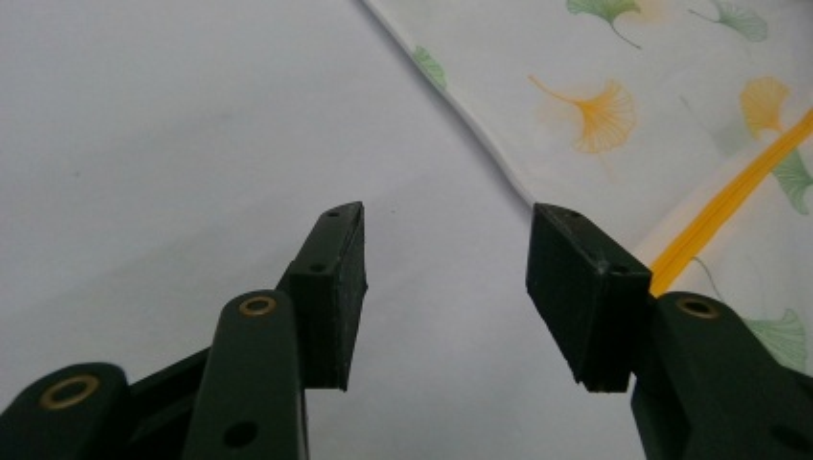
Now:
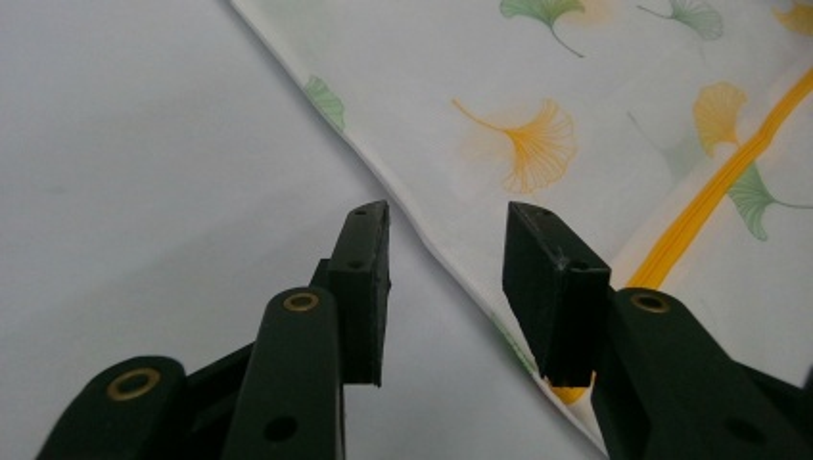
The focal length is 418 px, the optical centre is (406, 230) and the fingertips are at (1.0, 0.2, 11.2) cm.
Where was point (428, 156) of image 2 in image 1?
[513, 115]
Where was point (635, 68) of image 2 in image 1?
[686, 61]
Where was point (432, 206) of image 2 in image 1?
[517, 155]
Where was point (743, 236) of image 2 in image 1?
[786, 209]
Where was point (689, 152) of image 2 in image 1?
[736, 134]
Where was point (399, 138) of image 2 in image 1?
[489, 99]
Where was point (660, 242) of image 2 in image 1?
[709, 205]
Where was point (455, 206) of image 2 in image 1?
[535, 158]
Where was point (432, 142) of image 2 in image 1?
[515, 105]
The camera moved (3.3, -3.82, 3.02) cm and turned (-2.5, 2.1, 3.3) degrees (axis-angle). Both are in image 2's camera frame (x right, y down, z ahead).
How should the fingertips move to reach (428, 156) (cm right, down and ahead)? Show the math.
Same point in image 1: (513, 115)
Lens distortion: small
Corrected for the turn = (513, 115) rotated by (2.5, -2.1, -3.3) degrees = (491, 91)
Disparity in y = 91 - 156 = -65 px
Pixels from centre = 91 - 230 = -139 px
Depth = (focal length * move down - pixels from centre * move ahead) / disparity = (418 * (-3.82) - (-139) * 3.02) / (-65) = (-1596.76 - (-419.78)) / (-65) = -1176.98 / (-65) = 18.1 cm
Right of the camera = (x - centre x) * depth / focal length = (428 - 406) * 18.1 / 418 = 1.0 cm
Down from the camera = (y - centre y) * depth / focal length = (156 - 230) * 18.1 / 418 = -3.2 cm
Offset = (right, down, depth) - fingertips = (1.0, -3.2, 18.1) - (1.0, 0.2, 11.2) = (0.0, -3.4, 6.9) cm
Between the fingers? no
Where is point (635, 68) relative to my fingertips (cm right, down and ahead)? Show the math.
Same point in image 1: (686, 61)
Lens distortion: small
Corrected for the turn = (686, 61) rotated by (2.5, -2.1, -3.3) degrees = (659, 28)
Disparity in y = 28 - 68 = -40 px
Pixels from centre = 28 - 230 = -202 px
Depth = (focal length * move down - pixels from centre * move ahead) / disparity = (418 * (-3.82) - (-202) * 3.02) / (-40) = (-1596.76 - (-610.04)) / (-40) = -986.72 / (-40) = 24.7 cm
Right of the camera ≈ 13.6 cm
Down from the camera ≈ -9.8 cm
Offset = (right, down, depth) - fingertips = (13.6, -9.8, 24.7) - (1.0, 0.2, 11.2) = (12.6, -10.0, 13.5) cm
Between the fingers? no
